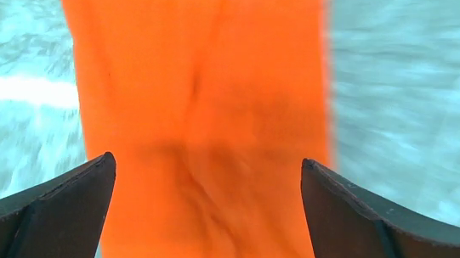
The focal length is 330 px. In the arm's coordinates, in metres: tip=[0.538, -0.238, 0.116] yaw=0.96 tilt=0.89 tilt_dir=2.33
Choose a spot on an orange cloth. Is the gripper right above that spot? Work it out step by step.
Orange cloth: pixel (195, 16)
Going straight down, the gripper lands at: (182, 147)
Offset right in the picture: about 0.008 m
Offset up in the picture: about 0.093 m
Picture right, in the arm's axes = (cos(yaw), sin(yaw)) = (cos(0.96), sin(0.96)) = (0.574, 0.819)
Picture up, in the arm's axes = (-sin(yaw), cos(yaw)) = (-0.819, 0.574)
Move = offset right * picture right + offset up * picture up = 0.008 * (0.574, 0.819) + 0.093 * (-0.819, 0.574) = (-0.072, 0.060) m
Target = tip + move = (0.538, -0.238) + (-0.072, 0.060) = (0.466, -0.178) m
Length of the move = sqrt((-0.072)^2 + 0.060^2) = 0.094 m
Lined up (within 0.02 m)? 0.094 >= 0.02, so no
